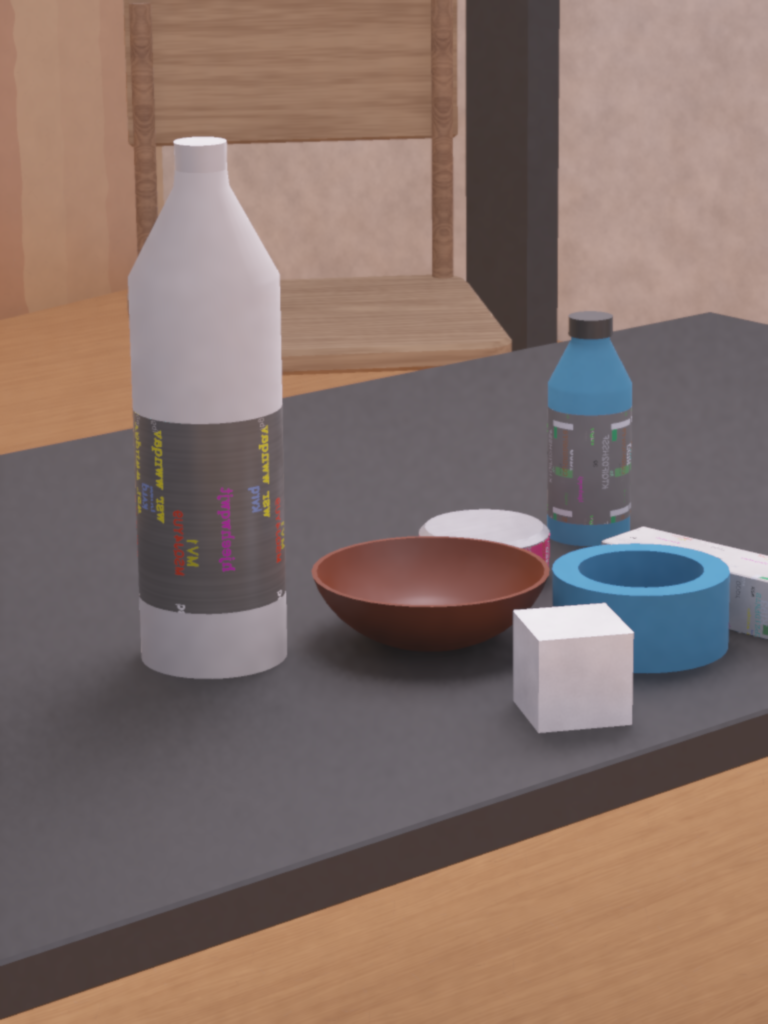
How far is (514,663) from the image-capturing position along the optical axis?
1.63 metres

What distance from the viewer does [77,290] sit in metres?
5.80

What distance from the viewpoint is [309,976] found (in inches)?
108.20

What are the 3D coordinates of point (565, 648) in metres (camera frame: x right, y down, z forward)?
(0.100, 0.076, 1.576)

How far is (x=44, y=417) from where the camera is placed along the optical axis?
487.6 cm

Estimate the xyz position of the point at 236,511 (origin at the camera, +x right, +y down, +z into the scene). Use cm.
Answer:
(-8.6, 0.0, 165.3)

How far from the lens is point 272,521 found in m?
1.67

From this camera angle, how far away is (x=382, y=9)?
358.9cm

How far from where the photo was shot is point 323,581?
1751 millimetres

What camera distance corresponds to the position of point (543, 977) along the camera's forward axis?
2.74m

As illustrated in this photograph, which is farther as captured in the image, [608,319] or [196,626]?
[608,319]

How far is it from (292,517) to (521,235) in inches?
101.10

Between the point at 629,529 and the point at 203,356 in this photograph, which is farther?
the point at 629,529

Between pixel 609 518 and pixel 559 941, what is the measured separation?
0.99 metres

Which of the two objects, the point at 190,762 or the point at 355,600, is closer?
the point at 190,762

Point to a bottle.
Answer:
(208,431)

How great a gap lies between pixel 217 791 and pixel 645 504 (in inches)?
23.91

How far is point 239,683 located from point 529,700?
18.0 cm
